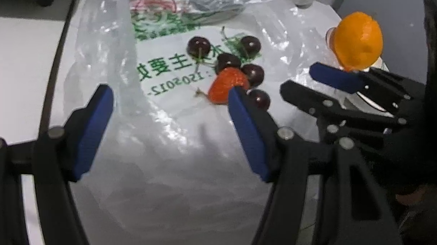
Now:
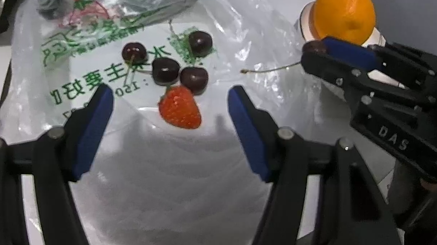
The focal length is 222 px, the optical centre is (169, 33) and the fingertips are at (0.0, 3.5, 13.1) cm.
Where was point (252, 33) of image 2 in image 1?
[294, 44]
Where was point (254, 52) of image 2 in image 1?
[296, 59]
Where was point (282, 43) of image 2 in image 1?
[318, 54]
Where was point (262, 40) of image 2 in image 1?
[302, 50]
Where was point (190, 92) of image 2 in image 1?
[249, 85]
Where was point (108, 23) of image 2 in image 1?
[173, 16]
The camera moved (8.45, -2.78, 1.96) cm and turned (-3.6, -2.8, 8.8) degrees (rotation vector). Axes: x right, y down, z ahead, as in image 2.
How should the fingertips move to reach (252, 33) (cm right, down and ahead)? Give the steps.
Match in image 1: (294, 44)
Lens distortion: too large to triangulate
Depth ~ 22.4 cm
Right of the camera ~ 8.9 cm
Down from the camera ~ 0.0 cm
From the fingertips = (right, down, depth) - fingertips = (8.9, 0.0, 22.4) - (0.0, 3.5, 13.1) = (8.9, -3.5, 9.3) cm
Would the fingertips close on that exact spot? no
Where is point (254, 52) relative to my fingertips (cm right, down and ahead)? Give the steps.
Match in image 1: (296, 59)
Lens distortion: too large to triangulate
Depth ~ 22.0 cm
Right of the camera ~ 8.9 cm
Down from the camera ~ 2.0 cm
From the fingertips = (right, down, depth) - fingertips = (8.9, 2.0, 22.0) - (0.0, 3.5, 13.1) = (8.9, -1.5, 8.9) cm
Would the fingertips close on that exact spot? no
